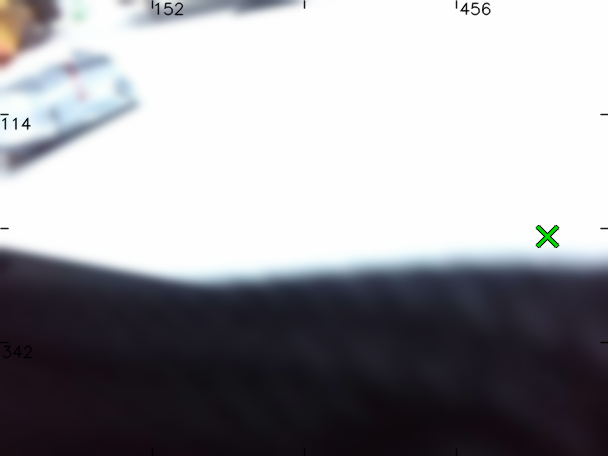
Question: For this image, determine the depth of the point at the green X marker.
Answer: Roughly 31.0 cm.

